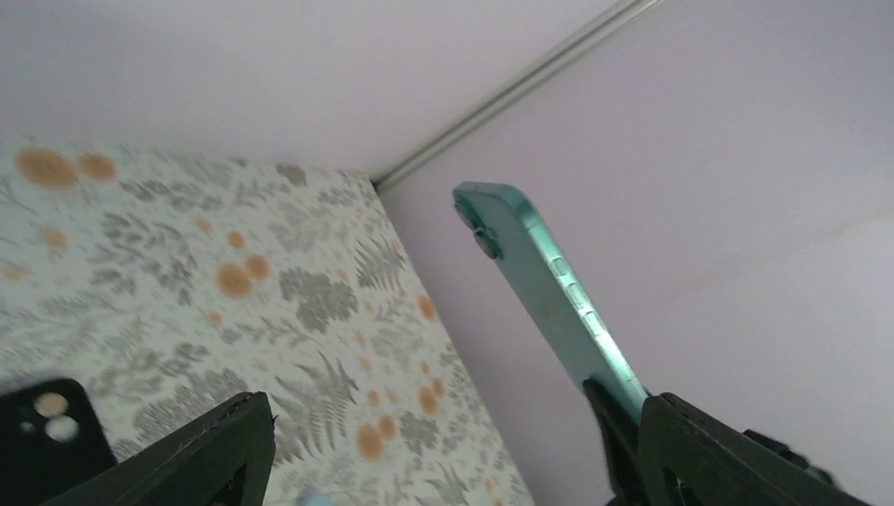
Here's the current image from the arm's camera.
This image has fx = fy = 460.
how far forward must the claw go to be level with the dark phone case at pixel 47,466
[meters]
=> 0.129
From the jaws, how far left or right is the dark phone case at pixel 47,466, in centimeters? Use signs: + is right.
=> -26.0
